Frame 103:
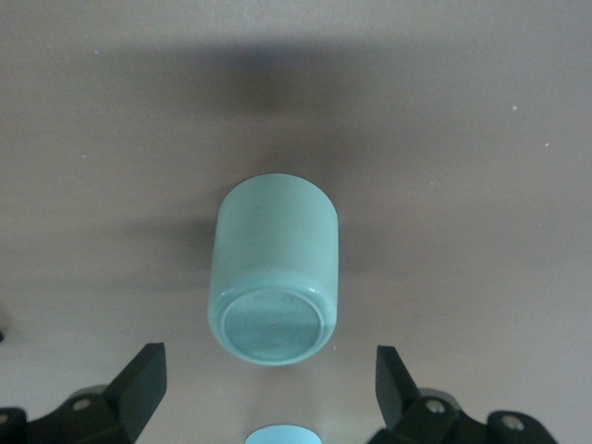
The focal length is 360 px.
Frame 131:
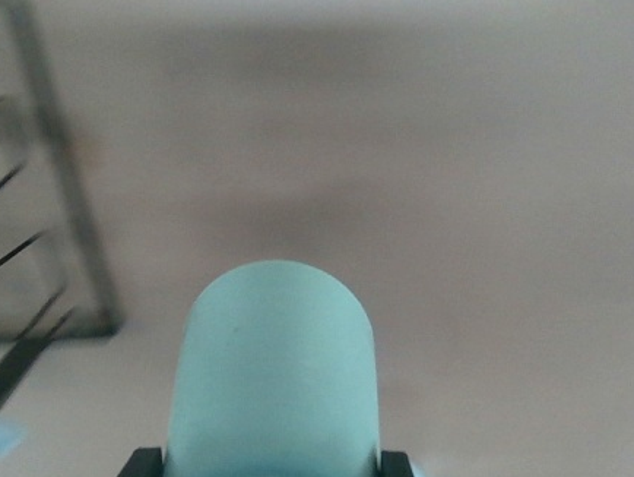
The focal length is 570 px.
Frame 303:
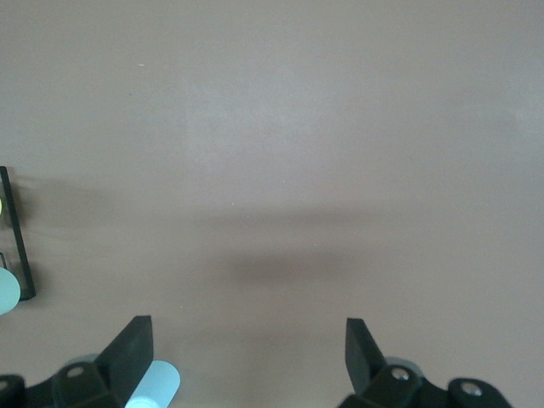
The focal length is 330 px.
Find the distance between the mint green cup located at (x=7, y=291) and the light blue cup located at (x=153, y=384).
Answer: Estimated: 262mm.
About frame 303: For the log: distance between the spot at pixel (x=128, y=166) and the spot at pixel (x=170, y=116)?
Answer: I get 107mm.
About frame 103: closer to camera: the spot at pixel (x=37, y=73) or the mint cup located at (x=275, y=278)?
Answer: The mint cup located at (x=275, y=278) is closer.
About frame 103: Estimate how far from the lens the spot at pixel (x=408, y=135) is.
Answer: The depth is 197mm.
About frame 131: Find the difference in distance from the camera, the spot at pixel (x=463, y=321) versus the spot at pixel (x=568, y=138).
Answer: Roughly 60mm farther from the camera.
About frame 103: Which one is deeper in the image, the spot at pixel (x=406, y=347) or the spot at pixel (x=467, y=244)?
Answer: That would be the spot at pixel (x=406, y=347).
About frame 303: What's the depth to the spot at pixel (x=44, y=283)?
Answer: Around 559mm.
